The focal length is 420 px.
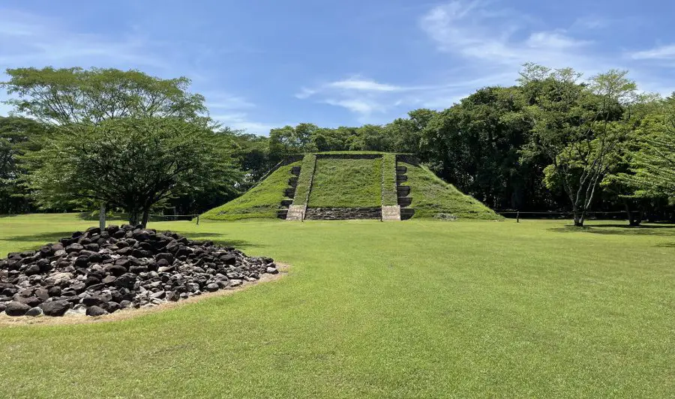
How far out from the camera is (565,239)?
58.1ft

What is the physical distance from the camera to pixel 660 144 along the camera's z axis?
1608 cm

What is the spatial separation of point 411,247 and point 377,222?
47.4 feet

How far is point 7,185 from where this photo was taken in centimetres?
4328

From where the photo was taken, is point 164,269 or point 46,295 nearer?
point 46,295

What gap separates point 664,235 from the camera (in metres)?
21.0

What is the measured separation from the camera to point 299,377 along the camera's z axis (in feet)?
13.8

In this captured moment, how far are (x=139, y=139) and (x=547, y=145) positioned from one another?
81.1 feet

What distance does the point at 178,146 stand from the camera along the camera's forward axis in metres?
16.9

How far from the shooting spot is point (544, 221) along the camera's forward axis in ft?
107

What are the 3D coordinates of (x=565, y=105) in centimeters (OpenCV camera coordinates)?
(1444, -597, 2695)

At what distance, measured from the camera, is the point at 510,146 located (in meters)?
44.0

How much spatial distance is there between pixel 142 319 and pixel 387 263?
254 inches

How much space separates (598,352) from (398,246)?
10181 mm

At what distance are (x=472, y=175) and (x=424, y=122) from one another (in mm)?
9496

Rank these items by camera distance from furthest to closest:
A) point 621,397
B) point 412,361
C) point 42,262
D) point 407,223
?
1. point 407,223
2. point 42,262
3. point 412,361
4. point 621,397

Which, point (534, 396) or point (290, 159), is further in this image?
point (290, 159)

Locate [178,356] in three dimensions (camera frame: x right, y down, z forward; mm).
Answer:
(-1772, 1755, 4746)

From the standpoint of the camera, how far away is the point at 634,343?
513 cm

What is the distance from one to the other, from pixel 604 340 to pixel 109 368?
5.72 m

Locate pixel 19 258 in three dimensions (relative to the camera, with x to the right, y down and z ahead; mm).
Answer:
(-6809, 1262, 9109)

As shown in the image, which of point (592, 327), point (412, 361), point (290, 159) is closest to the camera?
point (412, 361)

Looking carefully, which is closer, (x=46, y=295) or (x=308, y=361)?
(x=308, y=361)
